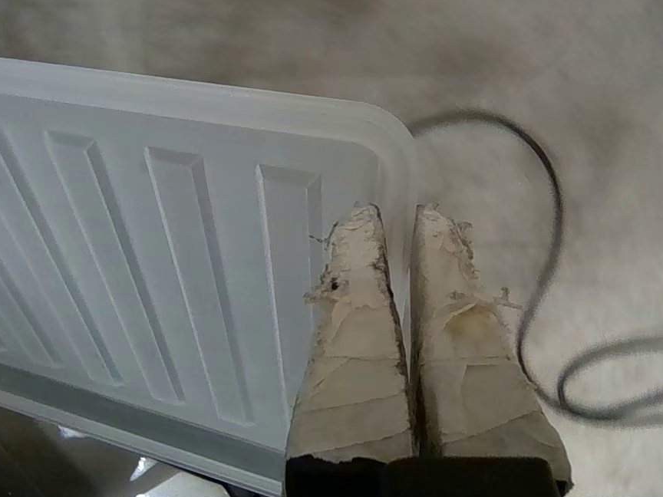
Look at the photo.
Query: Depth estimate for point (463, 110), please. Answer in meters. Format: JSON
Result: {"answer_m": 0.431}
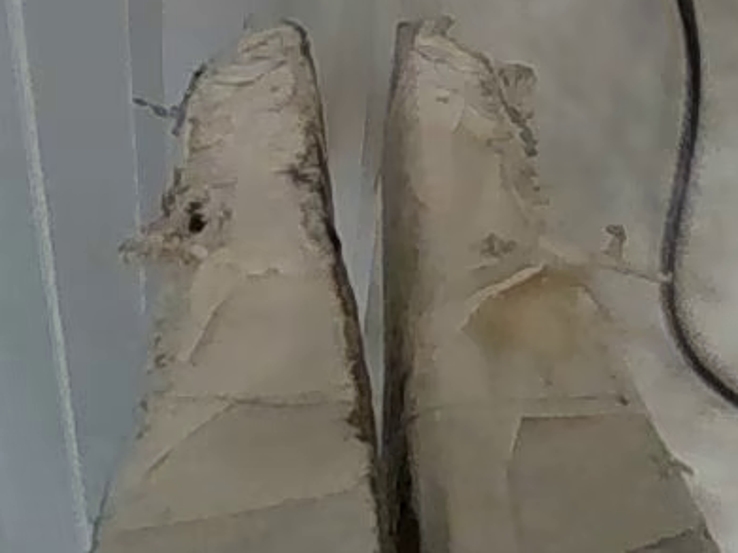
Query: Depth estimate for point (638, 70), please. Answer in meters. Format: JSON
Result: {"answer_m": 0.496}
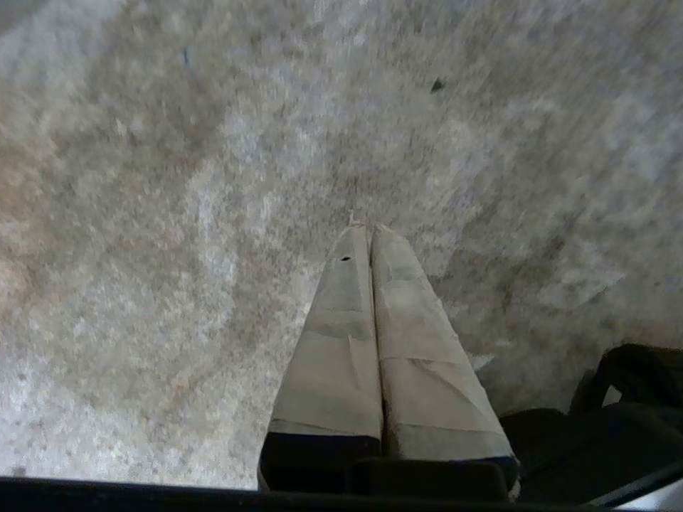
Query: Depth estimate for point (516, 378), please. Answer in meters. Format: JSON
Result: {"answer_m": 0.528}
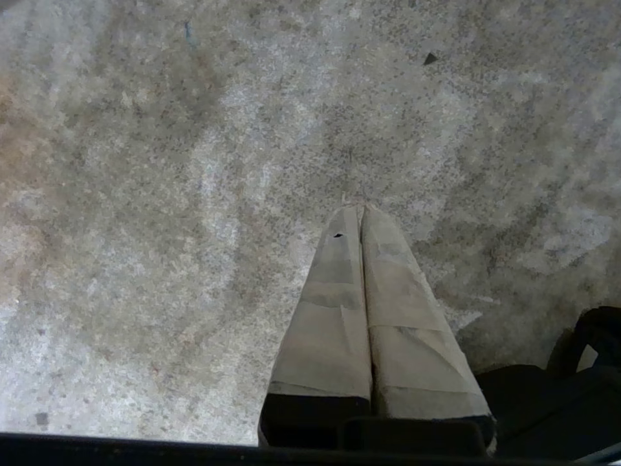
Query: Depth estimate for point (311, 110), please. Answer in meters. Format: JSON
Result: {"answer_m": 0.445}
